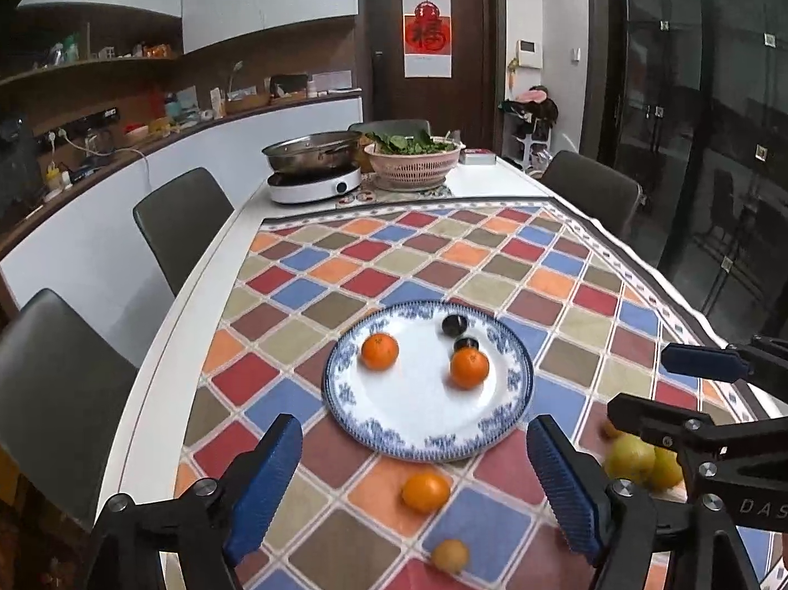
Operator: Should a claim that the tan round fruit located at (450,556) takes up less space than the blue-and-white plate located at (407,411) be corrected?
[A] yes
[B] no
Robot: B
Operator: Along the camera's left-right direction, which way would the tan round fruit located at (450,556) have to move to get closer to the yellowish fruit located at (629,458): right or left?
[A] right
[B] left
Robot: A
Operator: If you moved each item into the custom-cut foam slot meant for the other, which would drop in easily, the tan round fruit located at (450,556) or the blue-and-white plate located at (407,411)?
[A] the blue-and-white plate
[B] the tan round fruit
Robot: B
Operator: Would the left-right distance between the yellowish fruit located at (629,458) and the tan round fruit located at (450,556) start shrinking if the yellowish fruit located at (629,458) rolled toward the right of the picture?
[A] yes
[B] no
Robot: B
